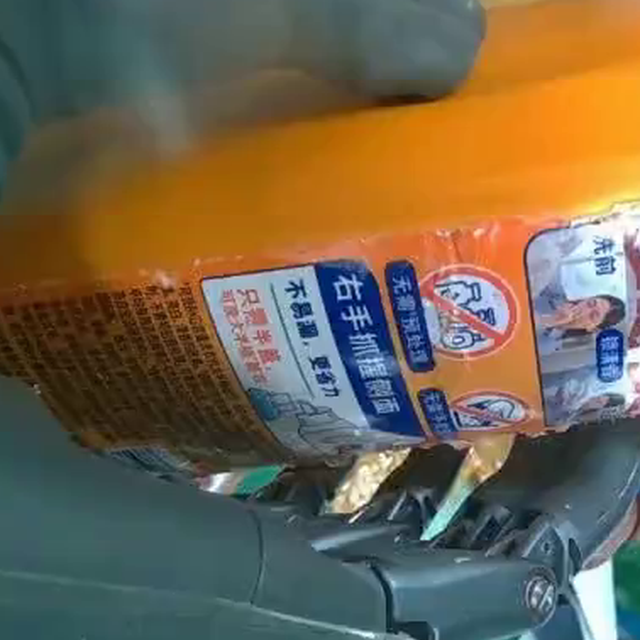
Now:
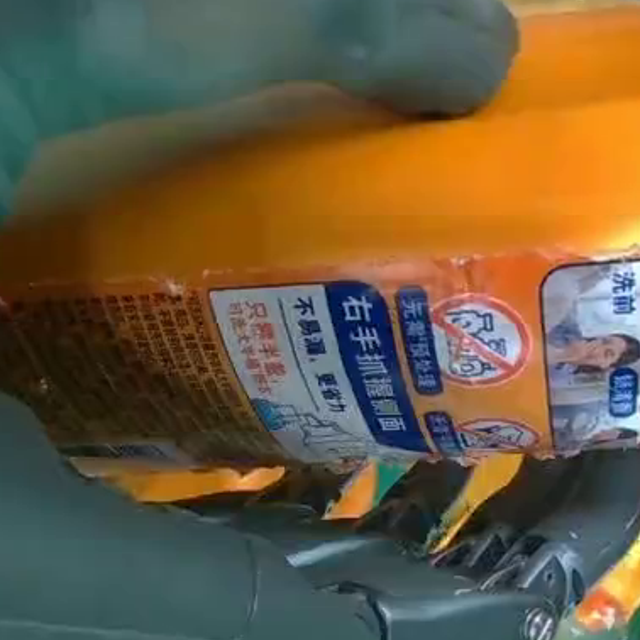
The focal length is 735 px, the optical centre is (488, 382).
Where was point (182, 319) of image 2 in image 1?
moved
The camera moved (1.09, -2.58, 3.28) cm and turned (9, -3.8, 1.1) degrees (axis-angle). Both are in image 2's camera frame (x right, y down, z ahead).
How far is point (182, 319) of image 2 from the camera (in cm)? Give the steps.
In image 1: it moved, so can't triangulate
Estimated depth ≈ 10.9 cm
